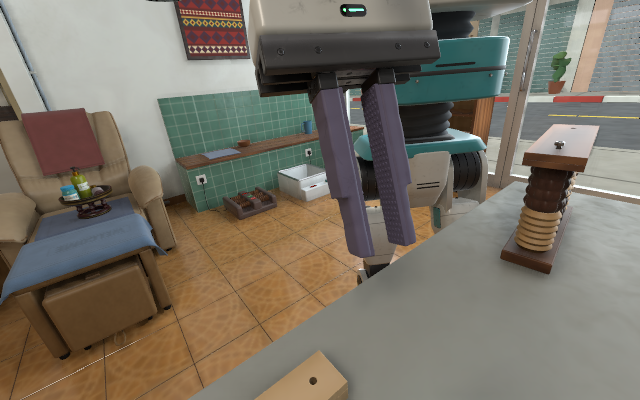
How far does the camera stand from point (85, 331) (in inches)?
45.79

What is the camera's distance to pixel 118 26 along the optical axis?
2.155m

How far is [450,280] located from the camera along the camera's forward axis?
33.0cm

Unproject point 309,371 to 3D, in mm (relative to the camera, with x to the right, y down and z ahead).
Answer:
(-8, 138, 219)

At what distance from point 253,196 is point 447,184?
1958 millimetres

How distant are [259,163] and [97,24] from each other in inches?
63.46

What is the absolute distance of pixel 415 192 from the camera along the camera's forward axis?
2.392 ft

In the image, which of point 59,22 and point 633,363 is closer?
point 633,363

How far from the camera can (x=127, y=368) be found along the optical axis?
1132mm

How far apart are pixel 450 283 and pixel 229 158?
2485 millimetres

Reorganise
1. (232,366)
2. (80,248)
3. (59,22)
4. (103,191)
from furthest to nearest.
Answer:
(59,22) → (103,191) → (80,248) → (232,366)

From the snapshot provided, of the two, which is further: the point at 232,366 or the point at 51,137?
the point at 51,137

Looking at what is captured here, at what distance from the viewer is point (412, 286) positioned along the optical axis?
1.069ft

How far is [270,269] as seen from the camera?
1.669 meters

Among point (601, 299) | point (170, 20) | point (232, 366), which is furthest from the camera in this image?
point (170, 20)

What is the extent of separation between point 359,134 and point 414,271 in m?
3.346

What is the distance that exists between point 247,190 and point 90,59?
158.4cm

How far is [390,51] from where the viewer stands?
0.609ft

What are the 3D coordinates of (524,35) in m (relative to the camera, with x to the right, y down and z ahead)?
(1.550, -1.246, 2.060)

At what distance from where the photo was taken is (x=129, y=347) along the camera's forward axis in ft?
4.025

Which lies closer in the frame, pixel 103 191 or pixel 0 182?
pixel 103 191

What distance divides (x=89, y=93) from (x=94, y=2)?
26.04 inches

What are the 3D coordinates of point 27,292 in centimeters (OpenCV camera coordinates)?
(-113.2, 35.8, 105.2)
